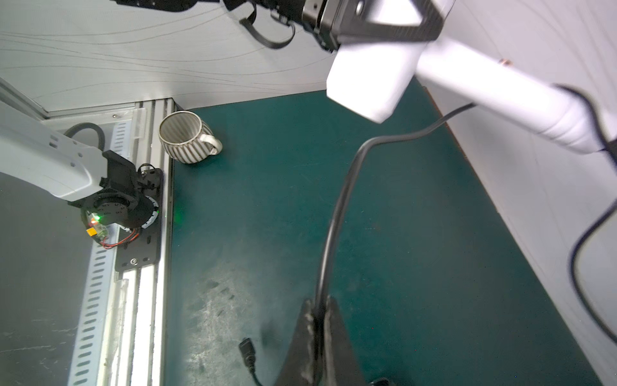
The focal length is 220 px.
Q: How wide is the striped mug located at (186, 136) from the gripper's point of view?
A: 100 mm
Q: Range to the striped mug located at (186, 136)?
A: 494 mm
